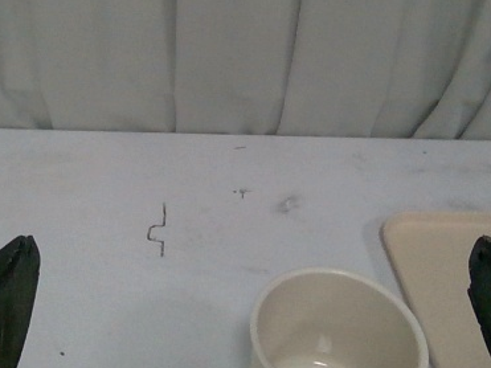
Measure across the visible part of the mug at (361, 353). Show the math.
Real size ~ 9.0 cm
Endpoints: (252, 353), (426, 353)
Size in pixels = 426 - 252 = 174 px
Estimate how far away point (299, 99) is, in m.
0.580
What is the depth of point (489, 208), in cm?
51.7
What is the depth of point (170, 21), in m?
0.529
